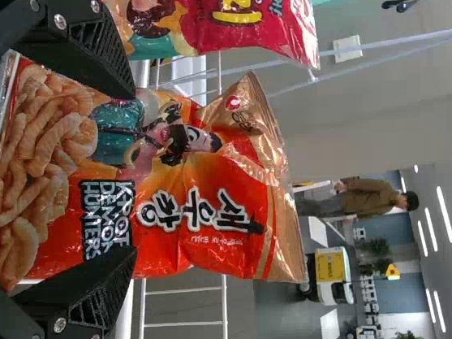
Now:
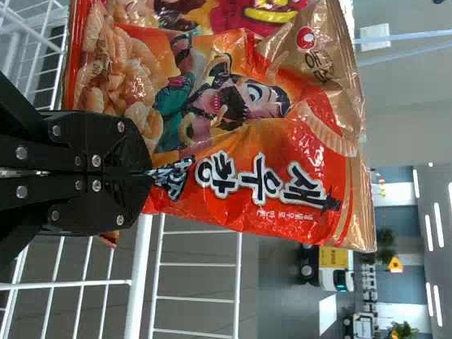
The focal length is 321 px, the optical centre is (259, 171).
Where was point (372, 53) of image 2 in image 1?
[344, 63]
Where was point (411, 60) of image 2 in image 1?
[383, 68]
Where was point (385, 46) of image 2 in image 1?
[356, 56]
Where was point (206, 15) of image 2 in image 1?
[177, 21]
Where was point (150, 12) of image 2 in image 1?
[124, 21]
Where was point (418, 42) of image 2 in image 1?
[388, 51]
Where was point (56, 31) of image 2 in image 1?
hidden
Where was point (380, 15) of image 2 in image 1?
[351, 25]
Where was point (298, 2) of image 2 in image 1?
[260, 4]
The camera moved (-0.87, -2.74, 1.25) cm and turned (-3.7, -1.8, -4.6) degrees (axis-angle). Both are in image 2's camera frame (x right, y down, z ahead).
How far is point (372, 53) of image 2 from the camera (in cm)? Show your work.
In image 1: (344, 63)
Lens distortion: small
Corrected for the turn = (344, 63) rotated by (3.7, 1.8, 4.6) degrees = (367, 46)
Shift in y = 46 - 53 = -7 px, too small to triangulate
Estimated depth ≈ 138.2 cm
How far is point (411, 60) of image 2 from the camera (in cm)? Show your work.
In image 1: (383, 68)
Lens distortion: small
Corrected for the turn = (383, 68) rotated by (3.7, 1.8, 4.6) degrees = (407, 54)
Shift in y = 54 - 60 = -6 px, too small to triangulate
Estimated depth ≈ 130.0 cm
